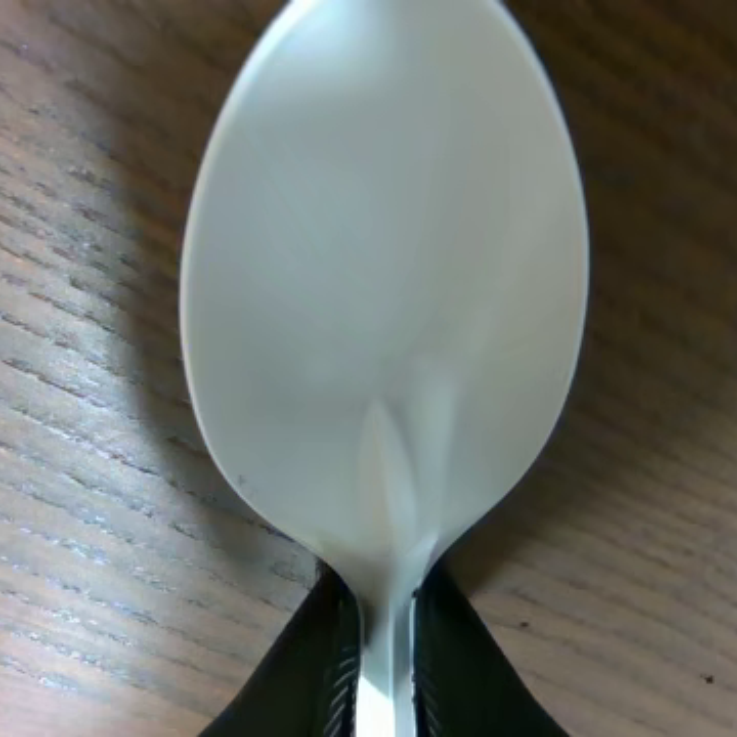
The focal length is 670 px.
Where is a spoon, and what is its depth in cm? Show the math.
Position in the image: (387, 252)
Opposite edges: (187, 368), (572, 368)
Size in pixels = 572 - 187 = 385 px
True size: about 4.3 cm
Distance = focal length * true size / size in pixels = 670 * 4.3 / 385 = 7.5 cm
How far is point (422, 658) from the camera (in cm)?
6.9
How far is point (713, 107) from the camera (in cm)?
6.3
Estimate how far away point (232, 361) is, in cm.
7.4
